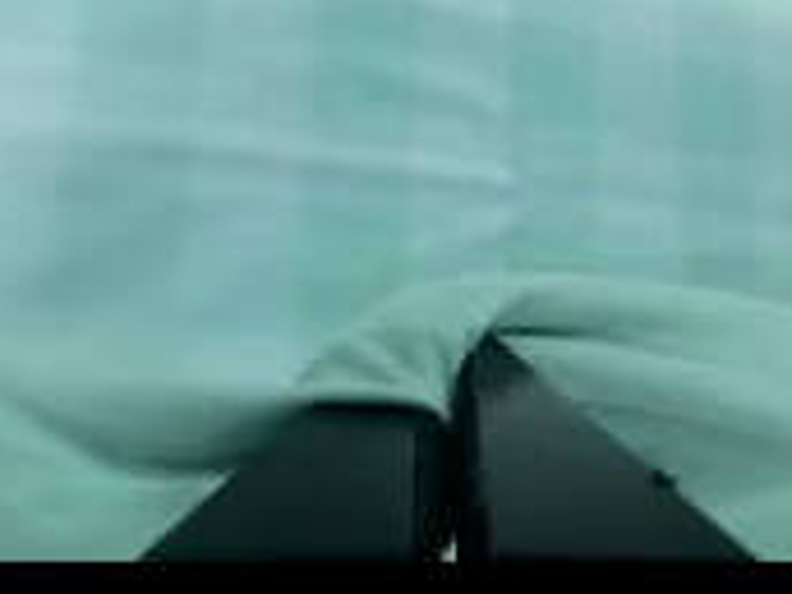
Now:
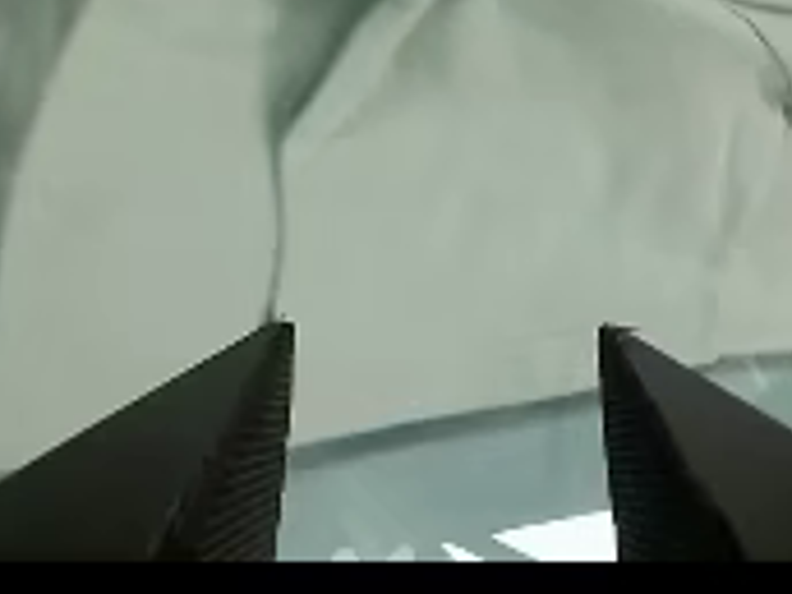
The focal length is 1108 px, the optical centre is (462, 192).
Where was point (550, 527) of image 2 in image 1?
out of view
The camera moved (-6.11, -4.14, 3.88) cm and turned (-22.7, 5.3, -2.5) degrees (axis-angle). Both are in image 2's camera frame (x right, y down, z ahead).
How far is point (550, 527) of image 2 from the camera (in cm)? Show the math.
Same point in image 1: out of view, so can't triangulate
Depth by eye ≈ 38.9 cm
